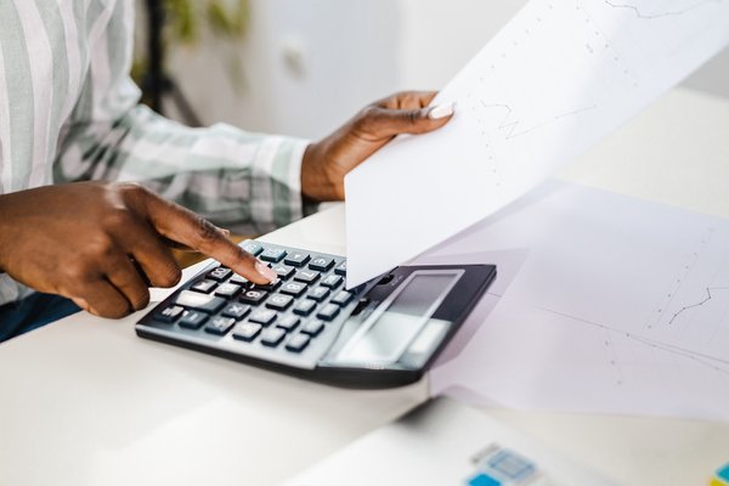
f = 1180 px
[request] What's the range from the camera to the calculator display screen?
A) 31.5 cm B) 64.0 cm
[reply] B
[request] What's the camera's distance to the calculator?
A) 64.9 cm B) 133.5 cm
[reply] A
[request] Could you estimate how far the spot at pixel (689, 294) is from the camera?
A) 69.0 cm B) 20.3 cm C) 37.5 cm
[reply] A
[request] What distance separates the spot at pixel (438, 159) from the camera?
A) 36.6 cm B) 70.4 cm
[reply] B
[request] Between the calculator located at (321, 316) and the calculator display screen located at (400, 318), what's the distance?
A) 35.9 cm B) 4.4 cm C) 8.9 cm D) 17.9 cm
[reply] B
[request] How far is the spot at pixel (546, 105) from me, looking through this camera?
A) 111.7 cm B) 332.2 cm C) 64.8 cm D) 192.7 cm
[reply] C
